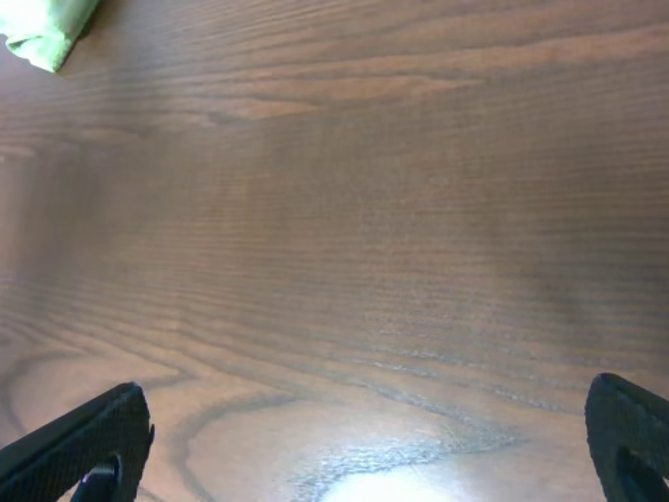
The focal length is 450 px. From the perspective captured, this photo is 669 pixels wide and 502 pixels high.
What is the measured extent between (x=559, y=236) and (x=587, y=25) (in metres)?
0.113

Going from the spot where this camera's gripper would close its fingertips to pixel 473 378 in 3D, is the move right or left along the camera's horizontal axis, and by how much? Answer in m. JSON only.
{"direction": "right", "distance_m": 0.059}

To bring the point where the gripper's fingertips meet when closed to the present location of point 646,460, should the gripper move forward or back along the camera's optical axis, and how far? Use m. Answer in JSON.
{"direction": "back", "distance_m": 0.026}

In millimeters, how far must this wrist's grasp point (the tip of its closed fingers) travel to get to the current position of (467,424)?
125

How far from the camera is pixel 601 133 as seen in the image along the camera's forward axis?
0.204 metres

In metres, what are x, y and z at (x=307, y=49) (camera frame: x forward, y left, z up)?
(0.317, 0.019, 0.141)

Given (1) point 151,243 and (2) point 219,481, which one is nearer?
(2) point 219,481

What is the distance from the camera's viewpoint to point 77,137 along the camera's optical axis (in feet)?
1.438

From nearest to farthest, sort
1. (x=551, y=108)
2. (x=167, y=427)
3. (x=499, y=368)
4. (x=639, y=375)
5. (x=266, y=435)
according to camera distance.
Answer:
(x=639, y=375) < (x=499, y=368) < (x=551, y=108) < (x=266, y=435) < (x=167, y=427)

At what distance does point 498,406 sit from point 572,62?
0.172m

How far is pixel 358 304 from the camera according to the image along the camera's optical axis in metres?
0.242

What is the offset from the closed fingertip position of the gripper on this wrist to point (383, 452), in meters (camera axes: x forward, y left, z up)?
(0.119, -0.019, -0.061)

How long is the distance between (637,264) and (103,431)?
0.198 m

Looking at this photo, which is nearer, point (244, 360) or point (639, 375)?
point (639, 375)

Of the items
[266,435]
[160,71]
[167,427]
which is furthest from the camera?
[160,71]

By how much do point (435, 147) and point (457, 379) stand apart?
12.3 cm

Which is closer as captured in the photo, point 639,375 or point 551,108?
point 639,375

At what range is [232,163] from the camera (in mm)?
322

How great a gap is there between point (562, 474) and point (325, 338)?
12.7 cm

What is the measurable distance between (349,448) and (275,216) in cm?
14.3

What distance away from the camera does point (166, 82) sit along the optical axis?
1.283 ft

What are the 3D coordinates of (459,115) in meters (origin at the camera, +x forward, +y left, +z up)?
(0.244, -0.068, 0.074)

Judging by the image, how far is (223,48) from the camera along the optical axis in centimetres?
36.5

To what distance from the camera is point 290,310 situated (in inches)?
10.34

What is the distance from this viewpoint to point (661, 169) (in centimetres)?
18.8

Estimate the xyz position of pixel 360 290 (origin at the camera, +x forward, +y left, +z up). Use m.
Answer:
(0.244, -0.014, -0.021)

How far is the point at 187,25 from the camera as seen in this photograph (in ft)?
1.313
